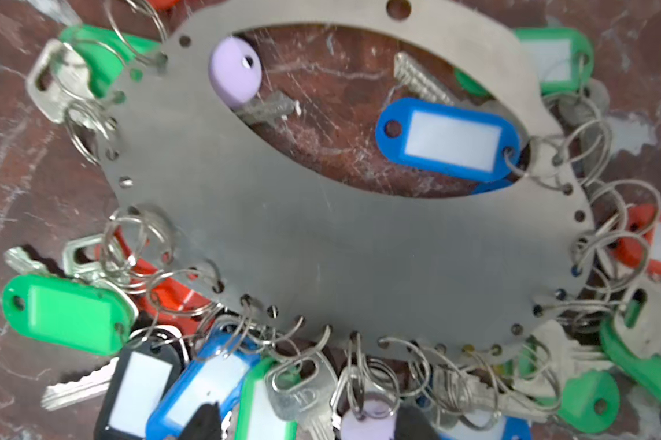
For a two-finger grasp, how wide is the lilac tag at <234, 61>, in centimetres? Number only. Answer: 1.9
Before I do anything, I need to know how wide the green tag at <61, 311> is. (Unit: centimetres) Number only. Answer: 2.2
